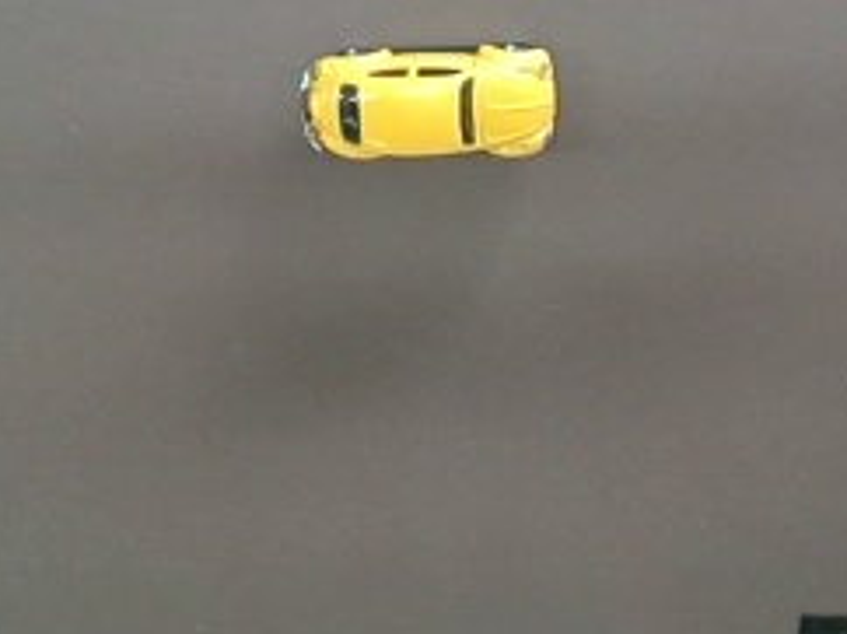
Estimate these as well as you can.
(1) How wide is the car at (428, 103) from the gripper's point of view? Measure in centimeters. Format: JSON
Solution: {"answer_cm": 4.5}
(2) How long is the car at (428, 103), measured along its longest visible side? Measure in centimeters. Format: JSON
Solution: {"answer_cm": 10.8}
